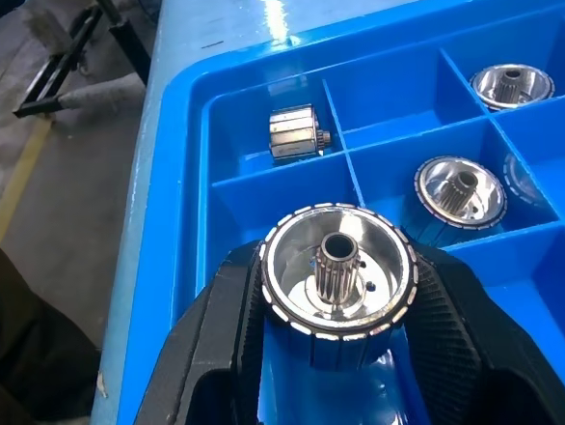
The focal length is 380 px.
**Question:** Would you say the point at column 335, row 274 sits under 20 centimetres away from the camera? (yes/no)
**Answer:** Yes.

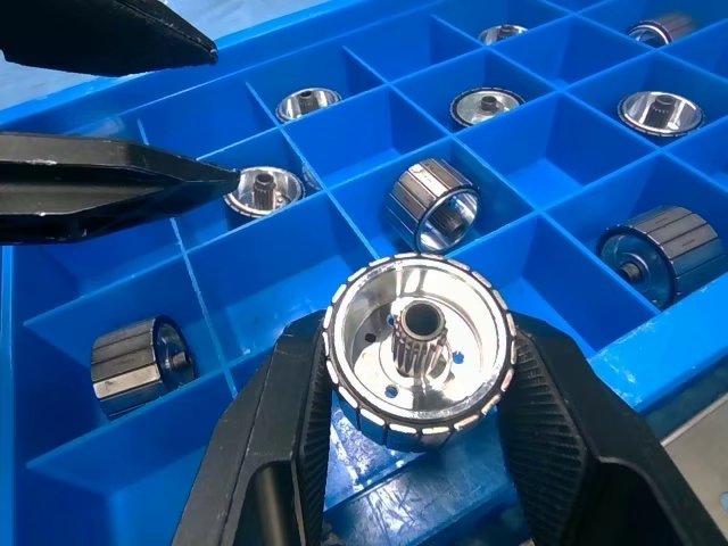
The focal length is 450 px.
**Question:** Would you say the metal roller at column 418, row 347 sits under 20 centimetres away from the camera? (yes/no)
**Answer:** Yes.

